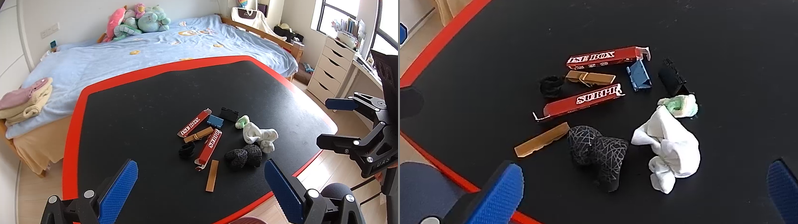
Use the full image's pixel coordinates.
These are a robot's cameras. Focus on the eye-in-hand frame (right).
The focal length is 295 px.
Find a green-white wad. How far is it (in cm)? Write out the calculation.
Location: (680, 105)
Endpoints: (664, 107), (697, 105)
Size in the image = √((697 - 664)² + (107 - 105)²) = 33 px
Physical size ≈ 3.2 cm
Depth = focal length · physical size / size in the image = 295 · 3.2 / 33 = 28.6 cm
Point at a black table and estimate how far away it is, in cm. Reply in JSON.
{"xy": [763, 19], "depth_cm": 39.1}
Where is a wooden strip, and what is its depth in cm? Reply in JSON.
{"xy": [541, 140], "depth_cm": 27.3}
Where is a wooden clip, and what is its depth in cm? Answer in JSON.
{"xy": [591, 78], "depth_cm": 31.5}
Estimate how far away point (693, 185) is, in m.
0.242
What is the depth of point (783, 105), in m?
0.292
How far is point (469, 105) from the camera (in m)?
0.308
